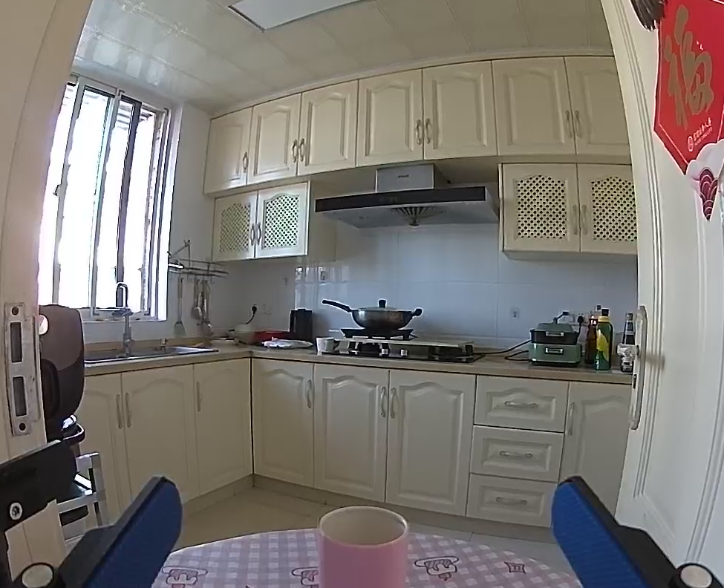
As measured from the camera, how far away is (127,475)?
1.599 m

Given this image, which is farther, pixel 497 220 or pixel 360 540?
pixel 497 220

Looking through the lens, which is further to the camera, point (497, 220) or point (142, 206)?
point (142, 206)

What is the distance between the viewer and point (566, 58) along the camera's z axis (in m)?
1.886

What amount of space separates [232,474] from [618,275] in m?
2.261

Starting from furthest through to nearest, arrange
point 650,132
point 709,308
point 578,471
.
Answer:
point 578,471 > point 650,132 > point 709,308

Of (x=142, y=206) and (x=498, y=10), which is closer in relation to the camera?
(x=498, y=10)

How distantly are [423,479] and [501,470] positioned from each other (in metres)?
0.370

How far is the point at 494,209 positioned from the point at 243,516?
6.283 ft

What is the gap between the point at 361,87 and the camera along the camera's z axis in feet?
7.752

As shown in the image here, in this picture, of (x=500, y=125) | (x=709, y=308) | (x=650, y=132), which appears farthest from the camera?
(x=500, y=125)

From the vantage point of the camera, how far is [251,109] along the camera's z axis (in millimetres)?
2702

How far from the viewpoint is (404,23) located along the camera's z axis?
186.5 centimetres

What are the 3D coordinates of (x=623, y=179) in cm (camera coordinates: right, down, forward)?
(122.1, -57.5, 187.0)

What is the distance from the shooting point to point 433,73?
2.184 metres

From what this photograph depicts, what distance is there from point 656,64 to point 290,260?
242.3 cm

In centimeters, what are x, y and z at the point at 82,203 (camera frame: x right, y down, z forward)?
(-149.6, -53.2, 210.8)

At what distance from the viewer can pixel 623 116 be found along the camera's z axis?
177.6 cm

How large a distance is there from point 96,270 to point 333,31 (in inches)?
67.66

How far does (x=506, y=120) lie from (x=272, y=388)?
1793mm

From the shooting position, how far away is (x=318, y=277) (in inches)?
113.26

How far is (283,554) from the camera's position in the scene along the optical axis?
1.571 ft

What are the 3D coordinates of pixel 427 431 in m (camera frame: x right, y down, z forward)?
(0.292, 0.609, 1.963)
